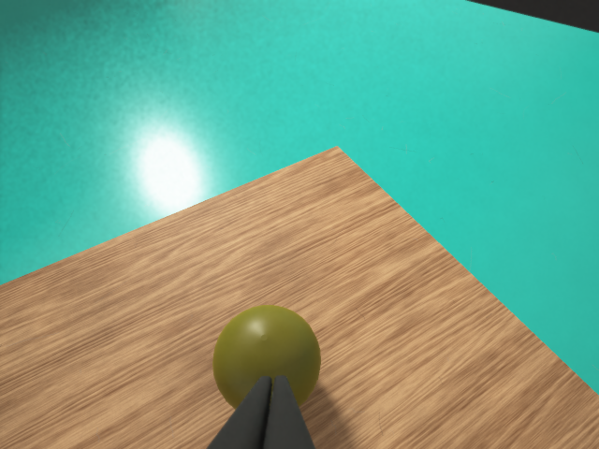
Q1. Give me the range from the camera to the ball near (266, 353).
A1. About 18.1 centimetres

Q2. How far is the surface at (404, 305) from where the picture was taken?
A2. About 25.9 centimetres

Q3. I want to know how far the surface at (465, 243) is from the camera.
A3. About 29.2 centimetres

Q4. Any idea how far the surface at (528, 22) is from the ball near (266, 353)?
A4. About 58.1 centimetres

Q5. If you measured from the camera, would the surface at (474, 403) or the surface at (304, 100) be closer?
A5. The surface at (474, 403)

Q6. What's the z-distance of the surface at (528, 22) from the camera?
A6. About 52.8 centimetres

